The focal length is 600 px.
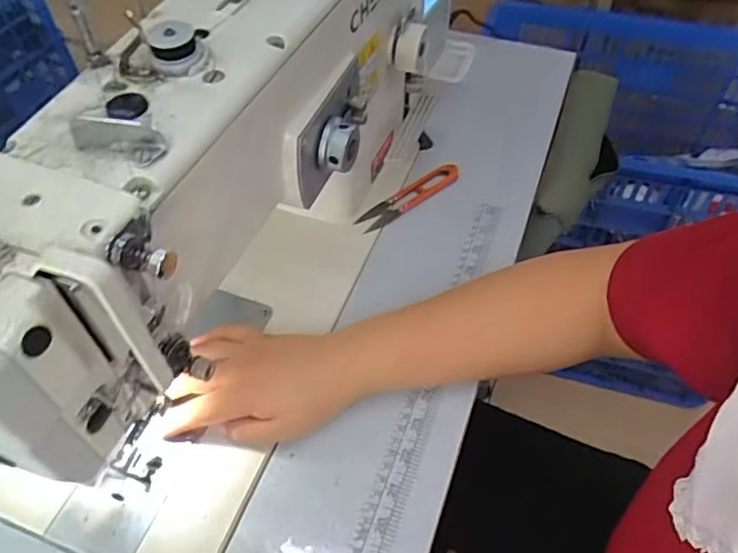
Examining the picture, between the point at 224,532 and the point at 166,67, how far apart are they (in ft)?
0.970

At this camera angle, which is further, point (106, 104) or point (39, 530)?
point (39, 530)

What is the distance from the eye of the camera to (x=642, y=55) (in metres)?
1.205

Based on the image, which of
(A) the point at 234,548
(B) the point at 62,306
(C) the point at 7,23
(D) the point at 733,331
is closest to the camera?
(B) the point at 62,306

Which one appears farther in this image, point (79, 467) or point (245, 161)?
point (245, 161)

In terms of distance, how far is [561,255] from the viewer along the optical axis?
45.8cm

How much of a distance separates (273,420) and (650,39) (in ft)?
3.799

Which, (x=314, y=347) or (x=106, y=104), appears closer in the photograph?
(x=106, y=104)

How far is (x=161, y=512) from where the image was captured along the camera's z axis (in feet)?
1.351

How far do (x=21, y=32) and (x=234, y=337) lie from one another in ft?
4.675

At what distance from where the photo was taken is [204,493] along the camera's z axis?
420 mm

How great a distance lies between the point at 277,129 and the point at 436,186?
0.835 ft

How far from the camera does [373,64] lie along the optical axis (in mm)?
490

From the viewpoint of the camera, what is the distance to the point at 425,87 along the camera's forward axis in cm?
62.2

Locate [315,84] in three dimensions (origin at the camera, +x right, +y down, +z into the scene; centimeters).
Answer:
(-3.6, -13.1, 40.8)

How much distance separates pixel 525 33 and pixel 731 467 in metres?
1.019

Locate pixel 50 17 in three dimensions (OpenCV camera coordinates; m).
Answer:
(-0.837, -0.679, 1.575)

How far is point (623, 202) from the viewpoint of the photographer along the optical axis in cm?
92.7

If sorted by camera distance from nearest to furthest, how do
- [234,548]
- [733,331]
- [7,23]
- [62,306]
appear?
1. [62,306]
2. [733,331]
3. [234,548]
4. [7,23]

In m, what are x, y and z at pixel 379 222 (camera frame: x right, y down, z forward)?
(0.010, -0.051, 0.571)

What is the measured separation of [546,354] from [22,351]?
335 mm

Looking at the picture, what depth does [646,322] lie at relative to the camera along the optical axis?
0.364m

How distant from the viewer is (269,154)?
373 mm
